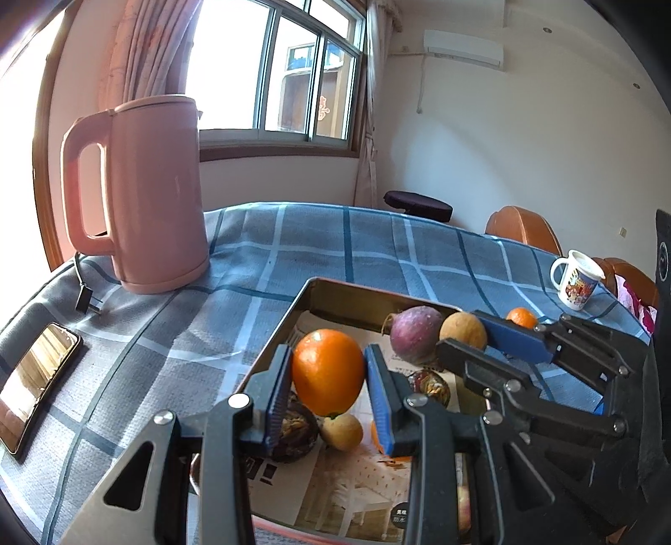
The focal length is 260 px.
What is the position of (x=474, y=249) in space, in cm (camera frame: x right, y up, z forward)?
(26.1, 6.7, 39.9)

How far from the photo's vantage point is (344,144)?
199.5 cm

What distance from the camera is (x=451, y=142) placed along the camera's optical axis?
192.1 cm

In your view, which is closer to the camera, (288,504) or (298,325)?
(288,504)

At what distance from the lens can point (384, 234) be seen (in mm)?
389

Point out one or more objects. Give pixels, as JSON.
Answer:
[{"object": "tray", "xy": [269, 348]}]

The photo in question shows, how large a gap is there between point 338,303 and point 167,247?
0.668ft

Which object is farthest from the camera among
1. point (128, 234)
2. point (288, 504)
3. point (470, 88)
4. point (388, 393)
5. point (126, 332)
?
point (470, 88)

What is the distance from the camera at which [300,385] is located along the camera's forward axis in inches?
4.13

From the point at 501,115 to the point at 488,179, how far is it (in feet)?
2.206

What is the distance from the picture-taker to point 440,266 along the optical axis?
363mm

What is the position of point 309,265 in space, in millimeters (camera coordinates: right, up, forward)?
(-24, 28, 336)

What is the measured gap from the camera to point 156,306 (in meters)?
0.231

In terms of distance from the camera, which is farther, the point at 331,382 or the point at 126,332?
the point at 126,332

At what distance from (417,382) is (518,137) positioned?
260.3cm

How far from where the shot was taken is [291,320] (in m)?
0.201

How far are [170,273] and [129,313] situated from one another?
70mm

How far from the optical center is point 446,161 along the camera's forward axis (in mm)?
2031
